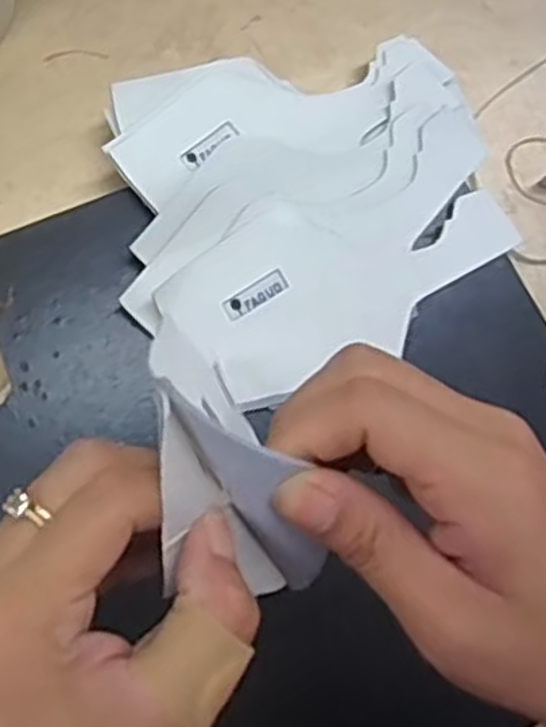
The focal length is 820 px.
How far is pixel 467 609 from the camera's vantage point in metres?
0.24

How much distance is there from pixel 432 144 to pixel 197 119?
5.04 inches

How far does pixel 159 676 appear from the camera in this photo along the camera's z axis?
8.34 inches

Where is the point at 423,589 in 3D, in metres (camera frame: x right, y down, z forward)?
(0.038, 0.056, 0.240)

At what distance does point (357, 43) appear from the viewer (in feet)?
1.61

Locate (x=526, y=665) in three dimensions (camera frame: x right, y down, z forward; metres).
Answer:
(0.062, 0.073, 0.241)

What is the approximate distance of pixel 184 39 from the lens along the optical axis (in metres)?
0.47

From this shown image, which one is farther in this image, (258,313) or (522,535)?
(258,313)

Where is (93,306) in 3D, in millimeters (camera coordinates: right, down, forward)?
(-91, -30, 412)

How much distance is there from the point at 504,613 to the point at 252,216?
0.774ft

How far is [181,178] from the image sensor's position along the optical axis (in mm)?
417

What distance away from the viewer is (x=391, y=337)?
0.43 m

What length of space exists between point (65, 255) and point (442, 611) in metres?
0.26

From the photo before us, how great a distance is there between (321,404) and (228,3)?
33.7 centimetres

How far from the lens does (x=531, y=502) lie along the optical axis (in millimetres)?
233

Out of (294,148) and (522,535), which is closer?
(522,535)

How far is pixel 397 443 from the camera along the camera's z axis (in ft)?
0.76

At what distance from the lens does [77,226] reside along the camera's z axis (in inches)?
16.38

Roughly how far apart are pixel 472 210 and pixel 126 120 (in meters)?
0.19

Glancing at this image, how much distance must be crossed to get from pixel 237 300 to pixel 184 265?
3.2 centimetres
